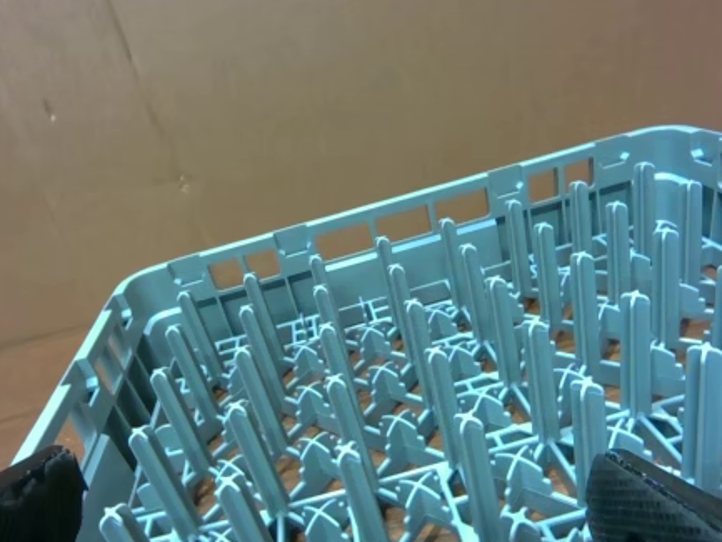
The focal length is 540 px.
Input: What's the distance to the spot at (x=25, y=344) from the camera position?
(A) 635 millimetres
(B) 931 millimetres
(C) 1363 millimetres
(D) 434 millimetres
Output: A
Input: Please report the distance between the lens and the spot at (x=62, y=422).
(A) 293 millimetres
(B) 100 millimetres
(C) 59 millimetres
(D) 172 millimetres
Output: A
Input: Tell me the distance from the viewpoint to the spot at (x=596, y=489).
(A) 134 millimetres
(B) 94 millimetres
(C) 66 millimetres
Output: B
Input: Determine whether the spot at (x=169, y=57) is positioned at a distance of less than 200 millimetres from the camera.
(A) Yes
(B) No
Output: B
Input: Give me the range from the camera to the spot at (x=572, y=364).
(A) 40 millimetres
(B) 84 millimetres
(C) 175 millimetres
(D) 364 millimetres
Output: D
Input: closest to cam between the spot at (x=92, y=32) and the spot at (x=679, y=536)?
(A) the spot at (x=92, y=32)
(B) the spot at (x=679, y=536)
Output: B
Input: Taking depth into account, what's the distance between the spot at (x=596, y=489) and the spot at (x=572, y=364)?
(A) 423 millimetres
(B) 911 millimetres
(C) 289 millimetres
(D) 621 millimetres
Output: C
